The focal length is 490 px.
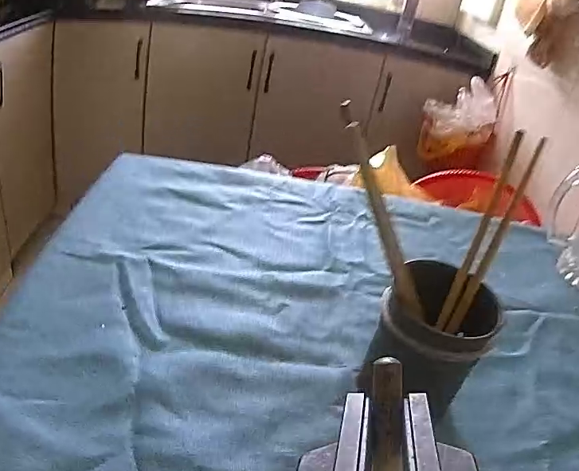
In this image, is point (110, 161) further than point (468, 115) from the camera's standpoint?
Yes

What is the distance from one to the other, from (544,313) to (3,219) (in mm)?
1478

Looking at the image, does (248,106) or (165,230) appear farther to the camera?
(248,106)

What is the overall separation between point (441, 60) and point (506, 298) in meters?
1.134

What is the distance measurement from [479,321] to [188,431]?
8.58 inches

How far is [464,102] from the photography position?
125.4 centimetres

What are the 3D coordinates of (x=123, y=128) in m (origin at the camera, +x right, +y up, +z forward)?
(-0.577, 0.367, 1.593)

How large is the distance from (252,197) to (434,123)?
91.2cm

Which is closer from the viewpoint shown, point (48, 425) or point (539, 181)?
point (48, 425)

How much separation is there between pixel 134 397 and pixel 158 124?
4.549 ft

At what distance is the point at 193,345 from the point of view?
1.243 ft

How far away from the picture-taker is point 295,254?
50.5cm

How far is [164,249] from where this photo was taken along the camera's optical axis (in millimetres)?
479

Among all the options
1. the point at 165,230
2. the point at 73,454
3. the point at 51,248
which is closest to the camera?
the point at 73,454

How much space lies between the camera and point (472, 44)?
5.297 feet

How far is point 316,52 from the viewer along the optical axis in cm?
143.6

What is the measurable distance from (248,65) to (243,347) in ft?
4.095

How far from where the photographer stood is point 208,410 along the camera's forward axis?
0.328 m

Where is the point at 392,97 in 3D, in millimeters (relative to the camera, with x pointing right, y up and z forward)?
(313, 443, 1496)

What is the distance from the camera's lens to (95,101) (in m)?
1.539

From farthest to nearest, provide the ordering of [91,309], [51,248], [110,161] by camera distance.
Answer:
1. [110,161]
2. [51,248]
3. [91,309]

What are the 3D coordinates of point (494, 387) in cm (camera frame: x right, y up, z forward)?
(17.5, -13.1, 38.1)

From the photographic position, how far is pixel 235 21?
1393 millimetres
